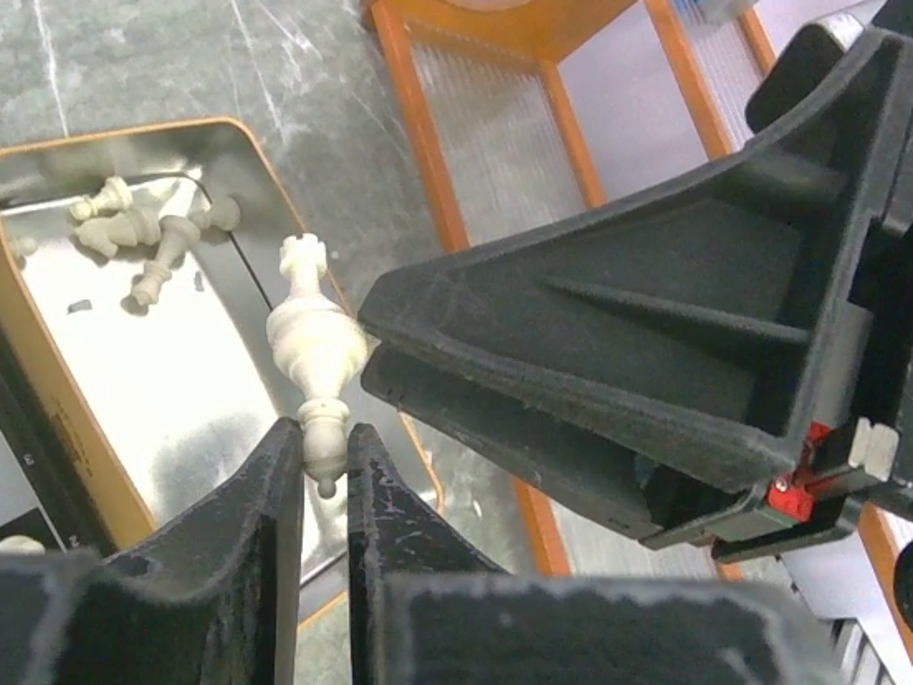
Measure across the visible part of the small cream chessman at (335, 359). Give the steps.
Actual size ≈ 1.8 cm
Edge pixels: (286, 373), (367, 350)
Apparent size = √((367 - 286)² + (373 - 350)²) = 84 px
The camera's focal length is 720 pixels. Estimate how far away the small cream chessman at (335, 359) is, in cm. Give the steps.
Distance from the camera = focal length · actual size / apparent size = 720 · 1.8 / 84 = 15.4 cm
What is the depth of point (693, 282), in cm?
13.8
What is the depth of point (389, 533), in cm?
8.9
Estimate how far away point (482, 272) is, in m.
0.141
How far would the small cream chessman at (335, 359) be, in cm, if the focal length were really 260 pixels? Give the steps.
Distance from the camera = focal length · actual size / apparent size = 260 · 1.8 / 84 = 5.6 cm
